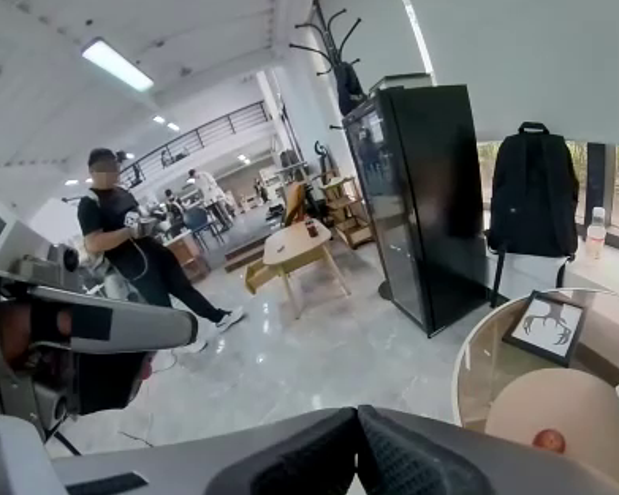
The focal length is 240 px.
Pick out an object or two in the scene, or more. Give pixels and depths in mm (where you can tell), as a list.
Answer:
- black cabinet (434, 196): 852 mm
- backpack (532, 206): 662 mm
- person (113, 238)

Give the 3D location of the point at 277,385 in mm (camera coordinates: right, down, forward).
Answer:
(-199, 753, 1201)

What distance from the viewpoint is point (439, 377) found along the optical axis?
82.2 centimetres

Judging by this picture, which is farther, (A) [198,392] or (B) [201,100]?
(B) [201,100]

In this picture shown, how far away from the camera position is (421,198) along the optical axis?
0.843m

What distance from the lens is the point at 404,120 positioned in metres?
0.761

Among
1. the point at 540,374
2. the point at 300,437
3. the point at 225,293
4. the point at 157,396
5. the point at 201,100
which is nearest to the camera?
the point at 300,437

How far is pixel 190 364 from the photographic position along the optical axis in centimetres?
177.7

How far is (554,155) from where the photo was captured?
0.588 meters

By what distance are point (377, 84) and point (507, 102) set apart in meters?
0.578

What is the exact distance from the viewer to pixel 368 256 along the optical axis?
2.232 m

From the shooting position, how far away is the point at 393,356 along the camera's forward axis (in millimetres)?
1043

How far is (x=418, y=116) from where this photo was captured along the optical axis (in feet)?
2.508

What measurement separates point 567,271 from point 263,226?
4.074 metres

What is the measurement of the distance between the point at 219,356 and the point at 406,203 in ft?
5.540

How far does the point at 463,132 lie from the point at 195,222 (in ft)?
13.718

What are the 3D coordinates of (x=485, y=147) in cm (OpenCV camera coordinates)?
(86.1, -54.9, 100.3)

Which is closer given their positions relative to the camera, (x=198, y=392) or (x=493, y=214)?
(x=493, y=214)
